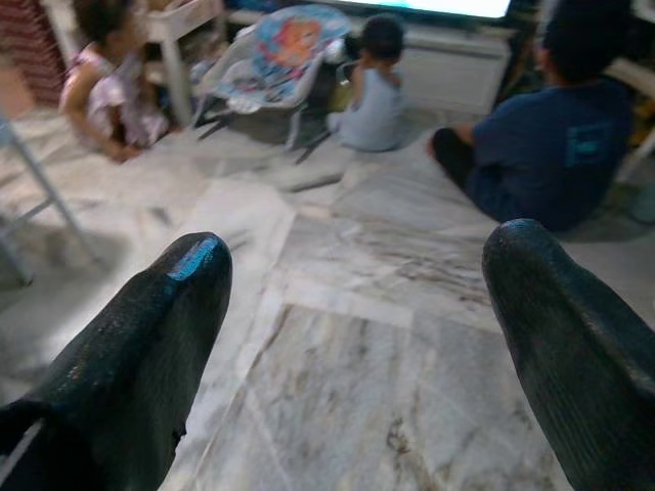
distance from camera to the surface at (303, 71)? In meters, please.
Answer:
1.601
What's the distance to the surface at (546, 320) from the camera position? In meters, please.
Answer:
0.077
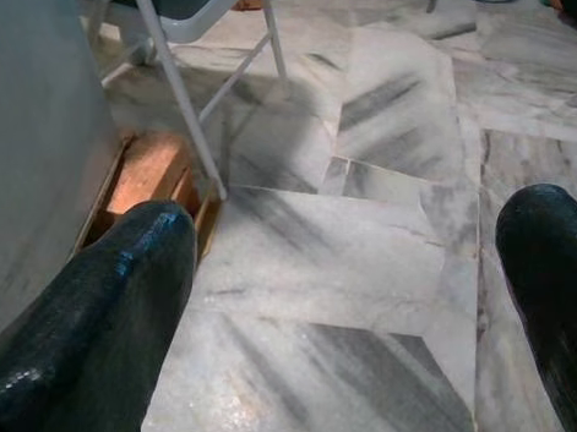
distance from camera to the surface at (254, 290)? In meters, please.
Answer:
0.954
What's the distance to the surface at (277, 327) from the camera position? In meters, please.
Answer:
0.905
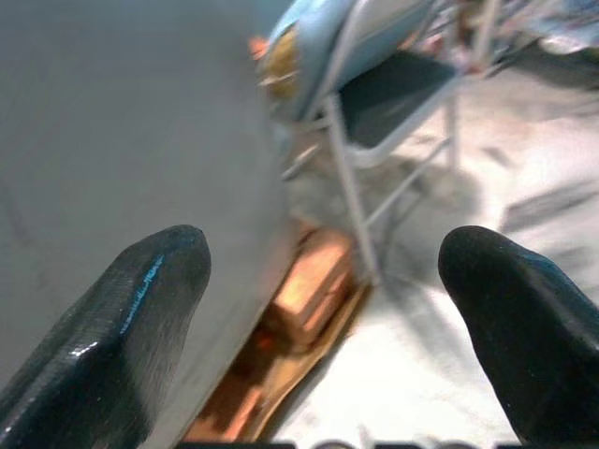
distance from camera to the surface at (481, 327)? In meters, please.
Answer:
0.083
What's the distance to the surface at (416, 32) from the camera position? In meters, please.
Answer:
0.871
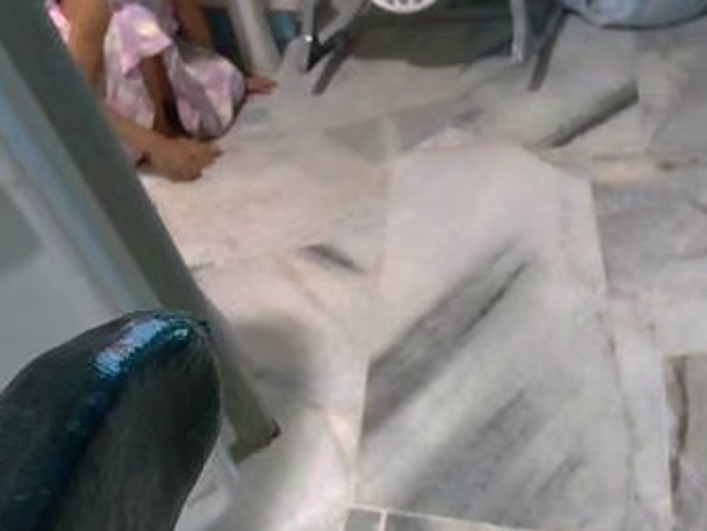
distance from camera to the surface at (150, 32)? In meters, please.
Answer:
1.371
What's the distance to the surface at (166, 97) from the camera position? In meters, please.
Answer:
1.490
